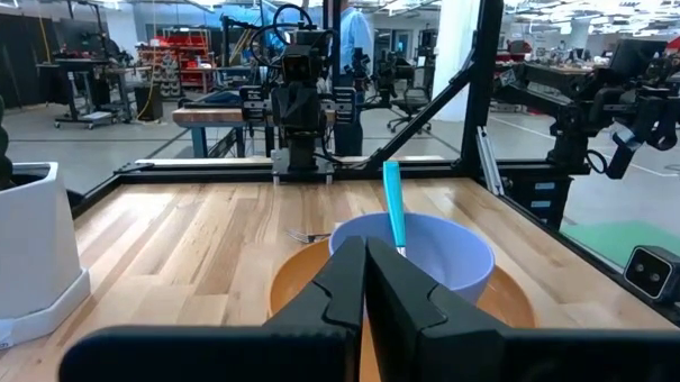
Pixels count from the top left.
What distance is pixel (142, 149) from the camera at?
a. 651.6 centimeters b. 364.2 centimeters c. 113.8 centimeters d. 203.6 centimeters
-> b
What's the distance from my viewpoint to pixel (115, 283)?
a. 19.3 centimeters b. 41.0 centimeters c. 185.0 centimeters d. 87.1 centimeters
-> b
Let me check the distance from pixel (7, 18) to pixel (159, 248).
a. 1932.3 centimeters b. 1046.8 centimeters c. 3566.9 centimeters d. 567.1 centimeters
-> d
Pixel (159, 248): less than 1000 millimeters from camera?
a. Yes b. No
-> a
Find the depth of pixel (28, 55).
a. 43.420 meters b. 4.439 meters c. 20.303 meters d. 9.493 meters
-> b
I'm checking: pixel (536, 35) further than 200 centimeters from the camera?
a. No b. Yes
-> b
